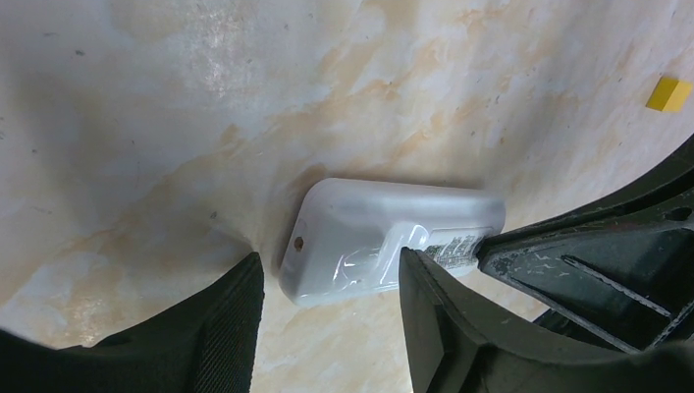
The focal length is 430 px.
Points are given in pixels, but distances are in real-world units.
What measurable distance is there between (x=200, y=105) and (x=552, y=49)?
0.180 m

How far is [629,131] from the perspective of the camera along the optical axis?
0.352 metres

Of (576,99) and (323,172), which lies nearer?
(323,172)

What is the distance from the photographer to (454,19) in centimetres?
15.8

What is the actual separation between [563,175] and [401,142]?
0.616ft

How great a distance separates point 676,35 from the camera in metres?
0.318

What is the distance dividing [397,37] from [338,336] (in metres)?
0.142

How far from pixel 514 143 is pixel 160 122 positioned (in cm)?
19.0

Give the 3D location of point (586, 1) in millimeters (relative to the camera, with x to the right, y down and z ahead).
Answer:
(118, -96, 212)

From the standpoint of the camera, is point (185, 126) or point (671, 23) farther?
point (671, 23)

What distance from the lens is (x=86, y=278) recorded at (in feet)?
0.369

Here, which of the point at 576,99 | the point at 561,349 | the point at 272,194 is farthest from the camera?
the point at 576,99

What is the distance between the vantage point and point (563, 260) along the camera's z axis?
197 millimetres

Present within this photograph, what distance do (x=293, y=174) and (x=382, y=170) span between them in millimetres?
43

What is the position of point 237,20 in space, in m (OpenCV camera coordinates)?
(-0.028, -0.045, 0.107)

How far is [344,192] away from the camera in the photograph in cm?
14.8

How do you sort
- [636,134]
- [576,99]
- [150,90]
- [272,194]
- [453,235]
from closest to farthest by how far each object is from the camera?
[150,90] < [272,194] < [453,235] < [576,99] < [636,134]

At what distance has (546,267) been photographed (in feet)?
0.654

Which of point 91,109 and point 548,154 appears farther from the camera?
point 548,154

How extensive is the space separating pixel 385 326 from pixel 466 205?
0.288ft

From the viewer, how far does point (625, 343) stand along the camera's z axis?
0.192 m

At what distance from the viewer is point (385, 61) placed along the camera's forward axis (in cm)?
14.6

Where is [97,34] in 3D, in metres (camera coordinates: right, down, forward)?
(-0.053, -0.035, 0.089)
